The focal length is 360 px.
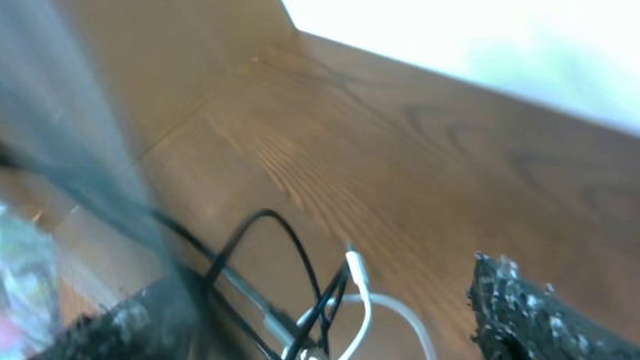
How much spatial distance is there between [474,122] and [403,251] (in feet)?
0.778

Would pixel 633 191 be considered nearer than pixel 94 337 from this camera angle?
No

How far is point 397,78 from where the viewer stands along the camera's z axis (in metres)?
0.690

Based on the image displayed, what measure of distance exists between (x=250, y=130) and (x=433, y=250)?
1.572 ft

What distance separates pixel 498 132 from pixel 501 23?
15.0 cm

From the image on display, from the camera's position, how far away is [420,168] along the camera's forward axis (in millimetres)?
542

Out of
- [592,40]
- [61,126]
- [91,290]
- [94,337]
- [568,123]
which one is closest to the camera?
[94,337]

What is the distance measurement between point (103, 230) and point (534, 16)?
87.4 cm

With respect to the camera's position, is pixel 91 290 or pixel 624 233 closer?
pixel 624 233

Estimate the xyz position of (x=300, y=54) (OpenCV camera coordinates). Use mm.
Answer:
(-49, -316, 900)

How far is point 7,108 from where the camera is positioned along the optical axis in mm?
734

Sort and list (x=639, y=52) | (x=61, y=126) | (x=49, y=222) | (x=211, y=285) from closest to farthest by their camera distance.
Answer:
(x=639, y=52) < (x=211, y=285) < (x=61, y=126) < (x=49, y=222)

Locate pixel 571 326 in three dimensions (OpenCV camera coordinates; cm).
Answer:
(4.5, 2.6, 6.4)

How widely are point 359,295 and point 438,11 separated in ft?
1.438

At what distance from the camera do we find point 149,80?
85.4 cm

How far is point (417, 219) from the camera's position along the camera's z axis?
494mm

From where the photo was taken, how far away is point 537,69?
48.5 cm

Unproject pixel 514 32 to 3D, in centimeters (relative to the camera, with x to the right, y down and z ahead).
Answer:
(26.0, -19.7, 47.2)

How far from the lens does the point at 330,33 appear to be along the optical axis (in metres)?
0.865

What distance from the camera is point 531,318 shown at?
0.227 ft

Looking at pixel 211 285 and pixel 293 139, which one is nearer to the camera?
pixel 211 285

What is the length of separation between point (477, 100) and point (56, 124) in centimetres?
86.1

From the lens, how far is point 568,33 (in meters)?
0.417
